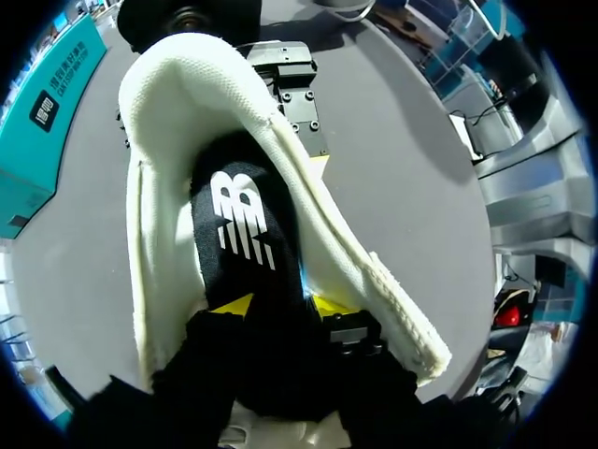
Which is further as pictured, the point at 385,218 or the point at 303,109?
the point at 385,218

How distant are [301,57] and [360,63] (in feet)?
0.645

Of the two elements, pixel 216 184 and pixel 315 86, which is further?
pixel 315 86

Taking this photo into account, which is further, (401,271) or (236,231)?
(401,271)

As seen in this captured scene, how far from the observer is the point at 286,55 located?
0.084 metres

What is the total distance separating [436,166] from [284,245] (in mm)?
216

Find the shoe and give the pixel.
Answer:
(159, 121)

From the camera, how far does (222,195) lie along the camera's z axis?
4.27 inches

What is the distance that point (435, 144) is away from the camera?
0.196m

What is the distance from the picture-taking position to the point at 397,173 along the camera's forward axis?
0.176 metres

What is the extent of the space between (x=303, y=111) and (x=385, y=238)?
126 mm

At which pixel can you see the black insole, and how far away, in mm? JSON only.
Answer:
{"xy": [237, 225], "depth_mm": 109}

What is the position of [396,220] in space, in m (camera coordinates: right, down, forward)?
(0.098, -0.003, 0.168)

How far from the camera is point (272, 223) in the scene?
0.108m

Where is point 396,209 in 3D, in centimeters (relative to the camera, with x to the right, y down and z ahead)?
(9.9, -1.4, 17.0)

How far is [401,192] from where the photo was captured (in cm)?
17.4

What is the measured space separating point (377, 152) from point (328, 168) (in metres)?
0.060

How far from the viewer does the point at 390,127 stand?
0.185m

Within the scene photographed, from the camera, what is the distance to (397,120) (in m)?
0.189
